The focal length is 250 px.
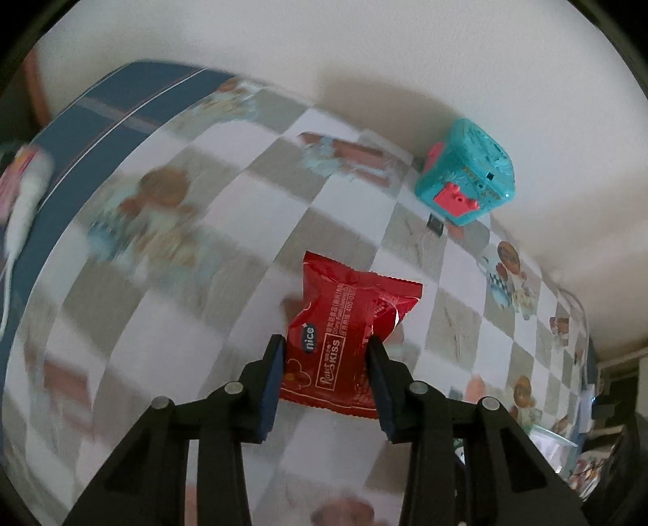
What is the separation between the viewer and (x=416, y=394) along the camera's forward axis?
0.073 metres

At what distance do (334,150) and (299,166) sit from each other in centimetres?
4.6

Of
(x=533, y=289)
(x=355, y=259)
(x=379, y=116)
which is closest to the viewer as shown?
(x=355, y=259)

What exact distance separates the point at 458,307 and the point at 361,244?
11.0 centimetres

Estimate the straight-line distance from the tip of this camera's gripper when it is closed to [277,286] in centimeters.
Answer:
5.5

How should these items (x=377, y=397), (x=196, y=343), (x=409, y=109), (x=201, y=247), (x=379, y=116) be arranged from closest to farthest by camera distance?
1. (x=377, y=397)
2. (x=196, y=343)
3. (x=201, y=247)
4. (x=409, y=109)
5. (x=379, y=116)

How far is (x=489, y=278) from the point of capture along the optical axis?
23.5 cm

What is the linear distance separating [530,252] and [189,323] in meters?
0.429

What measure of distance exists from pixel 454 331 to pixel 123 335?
0.260 m

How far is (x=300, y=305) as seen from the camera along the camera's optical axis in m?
0.166

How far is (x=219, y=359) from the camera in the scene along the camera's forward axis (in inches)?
5.50

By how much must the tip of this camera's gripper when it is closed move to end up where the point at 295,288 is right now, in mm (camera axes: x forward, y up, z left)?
(39, 28, 19)

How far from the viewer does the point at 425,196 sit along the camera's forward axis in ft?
0.753

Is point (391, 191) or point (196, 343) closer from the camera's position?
point (196, 343)

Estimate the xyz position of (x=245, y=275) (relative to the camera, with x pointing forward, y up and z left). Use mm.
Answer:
(162, 2, 52)

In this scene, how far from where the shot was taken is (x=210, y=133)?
0.192 meters

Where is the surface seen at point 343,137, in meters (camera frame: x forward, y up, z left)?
(0.236, 0.151, -0.022)

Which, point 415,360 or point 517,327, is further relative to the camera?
point 517,327

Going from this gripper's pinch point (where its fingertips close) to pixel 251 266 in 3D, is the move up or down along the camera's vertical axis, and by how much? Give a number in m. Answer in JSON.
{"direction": "up", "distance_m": 0.043}

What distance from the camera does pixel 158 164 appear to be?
167 mm

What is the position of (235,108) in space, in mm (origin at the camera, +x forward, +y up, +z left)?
(211, 183, 94)

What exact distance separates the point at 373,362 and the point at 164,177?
0.206 metres

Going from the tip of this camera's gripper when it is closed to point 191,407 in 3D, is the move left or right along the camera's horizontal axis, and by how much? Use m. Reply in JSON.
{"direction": "left", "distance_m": 0.046}

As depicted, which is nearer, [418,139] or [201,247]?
[201,247]

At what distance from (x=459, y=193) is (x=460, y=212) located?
27 millimetres

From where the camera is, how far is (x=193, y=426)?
6.2 cm

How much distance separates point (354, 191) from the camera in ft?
0.704
